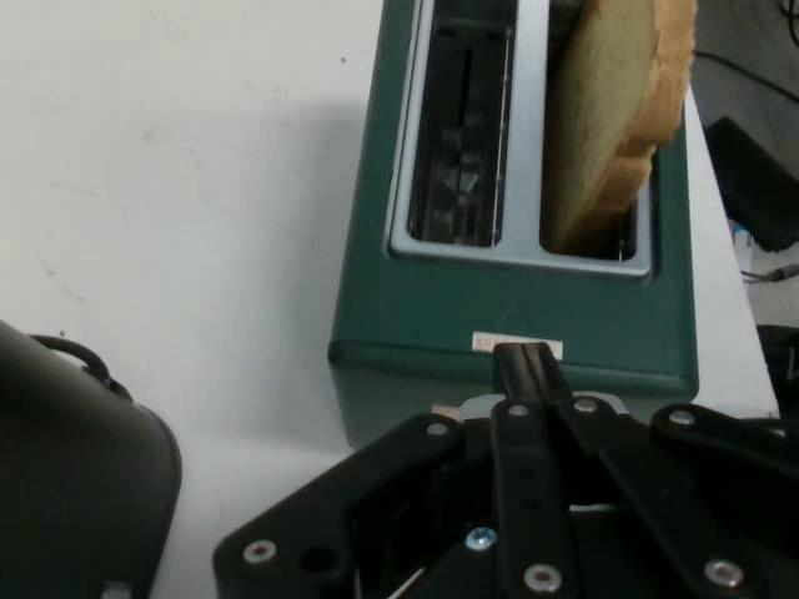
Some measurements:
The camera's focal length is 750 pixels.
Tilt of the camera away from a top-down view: 24 degrees
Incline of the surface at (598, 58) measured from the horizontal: 81 degrees
